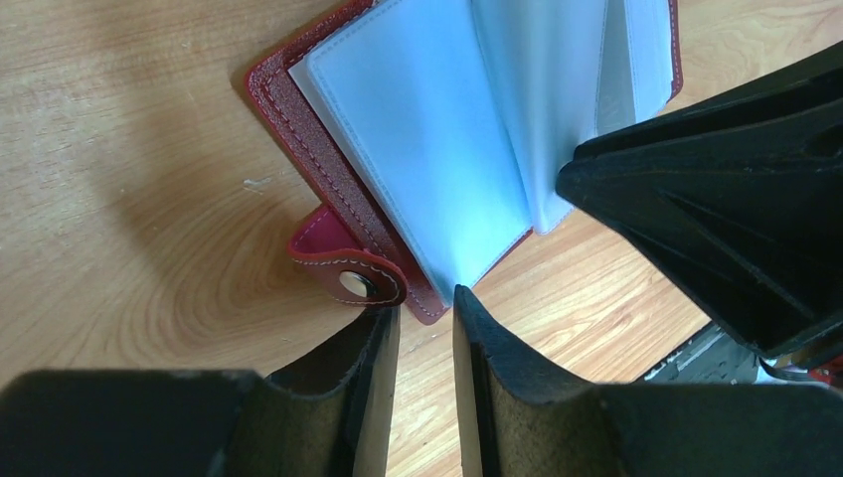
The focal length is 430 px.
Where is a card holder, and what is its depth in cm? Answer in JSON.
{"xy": [338, 257], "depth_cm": 11.6}
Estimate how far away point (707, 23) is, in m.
0.195
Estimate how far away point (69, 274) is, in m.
0.101
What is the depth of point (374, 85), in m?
0.112
